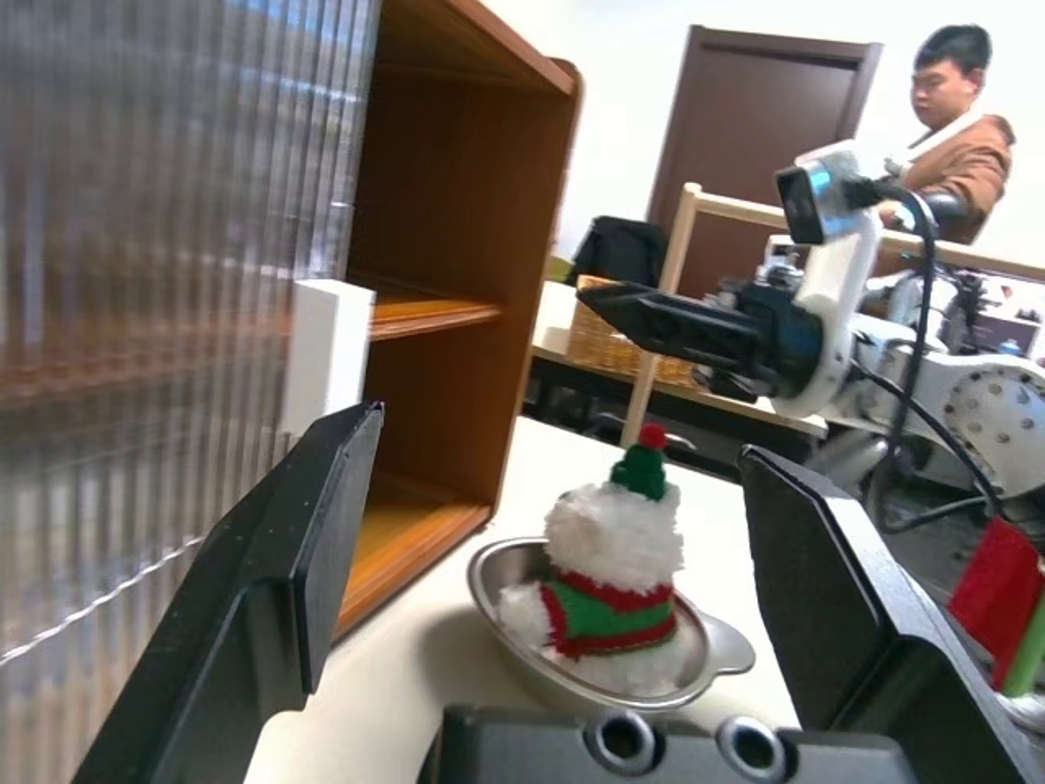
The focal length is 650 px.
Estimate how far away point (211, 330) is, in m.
0.20
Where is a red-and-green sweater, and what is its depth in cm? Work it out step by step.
Location: (600, 619)
Edge pixels: (550, 617), (671, 604)
Apparent span = sqrt((671 - 550)^2 + (617 - 604)^2) = 122 px
Physical span: about 6.6 cm
Distance from the camera = focal length * physical span / apparent span = 650 * 6.6 / 122 = 35.2 cm
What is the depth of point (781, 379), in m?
0.31
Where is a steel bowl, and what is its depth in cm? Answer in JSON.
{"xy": [513, 562], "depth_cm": 39.2}
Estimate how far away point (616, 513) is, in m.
0.33
